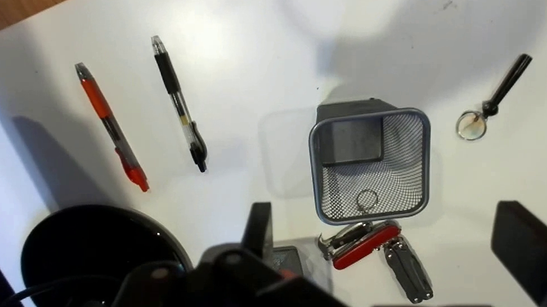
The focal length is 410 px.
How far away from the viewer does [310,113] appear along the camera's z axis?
1.418ft

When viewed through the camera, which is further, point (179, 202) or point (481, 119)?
point (179, 202)

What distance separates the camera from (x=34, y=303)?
52.5 centimetres

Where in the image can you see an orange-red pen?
(110, 126)

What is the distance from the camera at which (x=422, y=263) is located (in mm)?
496

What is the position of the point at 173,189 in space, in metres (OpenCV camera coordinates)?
(-0.110, 0.041, 0.466)

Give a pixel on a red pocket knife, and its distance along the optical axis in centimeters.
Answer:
[367,246], 46.4 centimeters

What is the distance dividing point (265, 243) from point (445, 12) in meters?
0.354

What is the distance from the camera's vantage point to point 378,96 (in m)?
0.425

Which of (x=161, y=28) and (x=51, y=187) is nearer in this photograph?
(x=161, y=28)

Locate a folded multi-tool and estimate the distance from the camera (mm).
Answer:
[408,269], 476 mm

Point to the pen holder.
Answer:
[375, 190]

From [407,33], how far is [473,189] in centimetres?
19.7

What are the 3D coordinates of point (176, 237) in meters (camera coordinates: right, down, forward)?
(-0.113, 0.099, 0.488)

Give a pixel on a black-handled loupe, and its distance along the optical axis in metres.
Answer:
[507, 84], 0.408 metres

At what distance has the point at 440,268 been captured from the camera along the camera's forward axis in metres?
0.498

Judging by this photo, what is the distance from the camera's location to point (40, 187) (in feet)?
1.534

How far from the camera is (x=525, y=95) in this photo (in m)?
0.420

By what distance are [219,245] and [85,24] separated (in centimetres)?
26.8

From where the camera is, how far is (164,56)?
409 millimetres

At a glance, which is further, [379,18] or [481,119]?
[481,119]

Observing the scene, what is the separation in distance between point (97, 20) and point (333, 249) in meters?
0.343

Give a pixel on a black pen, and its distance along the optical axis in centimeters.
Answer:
(177, 99), 42.4 centimeters
